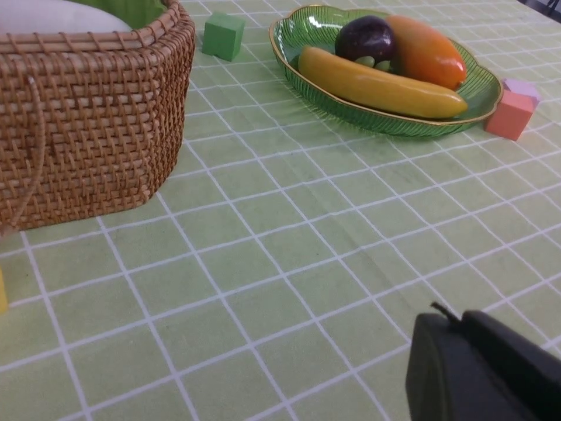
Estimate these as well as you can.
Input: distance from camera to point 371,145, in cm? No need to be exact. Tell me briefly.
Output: Point 371,145 lies at roughly 53 centimetres from the camera.
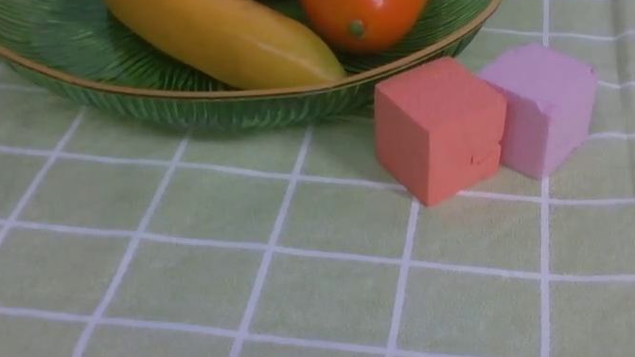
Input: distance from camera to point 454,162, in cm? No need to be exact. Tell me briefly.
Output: Point 454,162 lies at roughly 31 centimetres from the camera.
